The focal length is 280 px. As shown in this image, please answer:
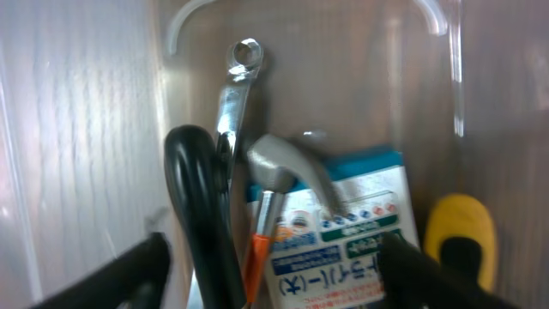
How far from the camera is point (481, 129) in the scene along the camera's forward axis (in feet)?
0.52

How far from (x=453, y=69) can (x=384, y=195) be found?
3.37 inches

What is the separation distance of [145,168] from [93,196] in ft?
0.11

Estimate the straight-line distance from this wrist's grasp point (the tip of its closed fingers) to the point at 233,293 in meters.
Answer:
0.03

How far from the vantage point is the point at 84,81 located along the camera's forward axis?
0.14m

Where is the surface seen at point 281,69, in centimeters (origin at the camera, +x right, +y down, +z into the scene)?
(0.5, -4.5, 14.9)

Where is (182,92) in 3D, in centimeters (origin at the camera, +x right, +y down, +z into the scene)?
(-4.8, -3.3, 14.8)

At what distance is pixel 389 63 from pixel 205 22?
0.10 metres

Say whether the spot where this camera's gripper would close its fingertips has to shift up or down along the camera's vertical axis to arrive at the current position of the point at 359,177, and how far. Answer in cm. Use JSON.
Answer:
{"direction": "up", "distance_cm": 2.4}

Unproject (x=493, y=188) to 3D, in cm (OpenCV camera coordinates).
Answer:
(13.1, 2.1, 16.3)

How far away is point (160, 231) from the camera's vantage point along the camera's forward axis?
156 mm

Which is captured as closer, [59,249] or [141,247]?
[141,247]

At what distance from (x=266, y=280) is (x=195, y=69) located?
11.3 centimetres

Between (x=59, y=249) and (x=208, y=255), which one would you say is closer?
(x=208, y=255)

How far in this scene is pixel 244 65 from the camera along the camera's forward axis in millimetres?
144

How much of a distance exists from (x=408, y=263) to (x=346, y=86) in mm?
102

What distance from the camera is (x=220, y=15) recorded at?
0.14 m

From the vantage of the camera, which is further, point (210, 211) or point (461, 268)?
point (461, 268)

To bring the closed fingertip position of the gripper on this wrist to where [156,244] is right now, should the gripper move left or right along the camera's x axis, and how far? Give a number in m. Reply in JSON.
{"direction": "left", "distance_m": 0.035}

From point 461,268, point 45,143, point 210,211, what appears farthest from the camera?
point 45,143

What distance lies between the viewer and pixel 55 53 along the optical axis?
143 millimetres

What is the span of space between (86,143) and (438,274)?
0.17 meters

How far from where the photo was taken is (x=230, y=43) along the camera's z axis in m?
0.15

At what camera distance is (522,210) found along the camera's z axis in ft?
0.55

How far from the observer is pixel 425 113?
15.7 centimetres

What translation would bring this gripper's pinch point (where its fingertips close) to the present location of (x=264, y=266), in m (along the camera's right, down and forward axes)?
(-0.003, 0.019, 0.037)

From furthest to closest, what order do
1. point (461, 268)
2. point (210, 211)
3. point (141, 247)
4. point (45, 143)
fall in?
point (45, 143) → point (461, 268) → point (210, 211) → point (141, 247)
